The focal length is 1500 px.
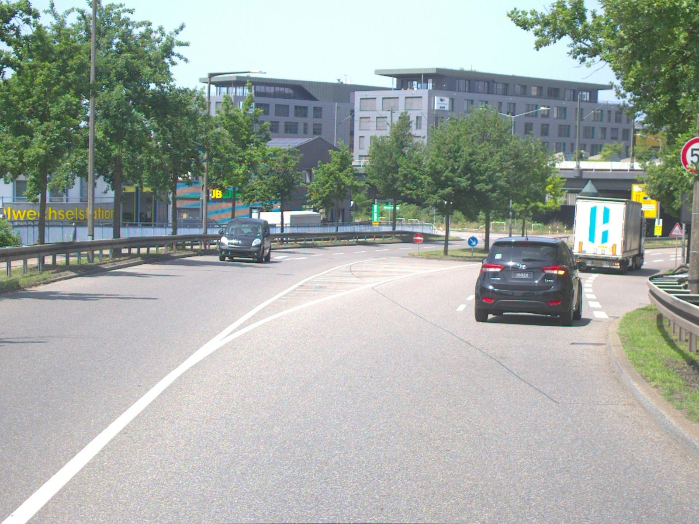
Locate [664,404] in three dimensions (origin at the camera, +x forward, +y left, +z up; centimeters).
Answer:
(1312, -275, -123)

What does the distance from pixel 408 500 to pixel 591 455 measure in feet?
7.84

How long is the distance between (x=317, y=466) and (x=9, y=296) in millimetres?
19895

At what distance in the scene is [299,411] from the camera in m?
12.7

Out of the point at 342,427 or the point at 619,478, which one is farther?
the point at 342,427

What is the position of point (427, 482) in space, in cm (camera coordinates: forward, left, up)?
(923, -48, -135)

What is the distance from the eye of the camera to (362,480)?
938cm

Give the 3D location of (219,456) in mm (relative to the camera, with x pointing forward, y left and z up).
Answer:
(10154, 882, -1309)

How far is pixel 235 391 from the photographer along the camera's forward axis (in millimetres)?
14034

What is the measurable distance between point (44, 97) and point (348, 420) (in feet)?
97.8

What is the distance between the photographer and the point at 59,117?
1622 inches

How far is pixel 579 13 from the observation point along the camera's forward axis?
91.9ft

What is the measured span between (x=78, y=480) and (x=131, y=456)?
94 cm

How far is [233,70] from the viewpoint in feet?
233

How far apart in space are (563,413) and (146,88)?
40.8 meters

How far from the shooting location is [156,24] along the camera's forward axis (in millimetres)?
54487

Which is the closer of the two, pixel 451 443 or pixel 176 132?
pixel 451 443

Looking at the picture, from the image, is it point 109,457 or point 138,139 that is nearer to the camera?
point 109,457

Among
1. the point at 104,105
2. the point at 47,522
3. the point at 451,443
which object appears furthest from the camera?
the point at 104,105

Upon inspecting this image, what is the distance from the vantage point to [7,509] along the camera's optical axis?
808 cm

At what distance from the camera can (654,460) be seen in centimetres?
1063

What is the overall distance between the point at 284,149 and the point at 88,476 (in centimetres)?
6884

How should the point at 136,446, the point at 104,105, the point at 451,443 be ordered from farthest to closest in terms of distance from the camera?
1. the point at 104,105
2. the point at 451,443
3. the point at 136,446
